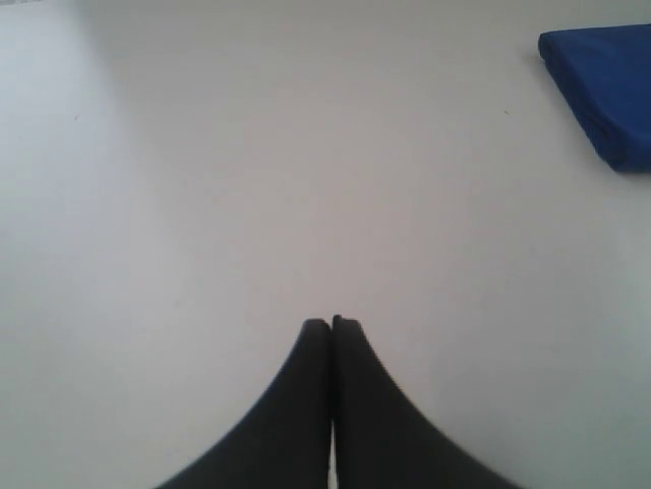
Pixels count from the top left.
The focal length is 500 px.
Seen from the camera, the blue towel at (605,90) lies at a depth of 36.8 cm.
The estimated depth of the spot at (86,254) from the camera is 31.5 cm.
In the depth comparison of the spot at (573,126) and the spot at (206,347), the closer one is the spot at (206,347).
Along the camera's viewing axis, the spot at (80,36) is 57.5 cm out.
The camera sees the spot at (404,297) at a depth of 26.8 cm.
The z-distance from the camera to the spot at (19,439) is 23.0 cm.
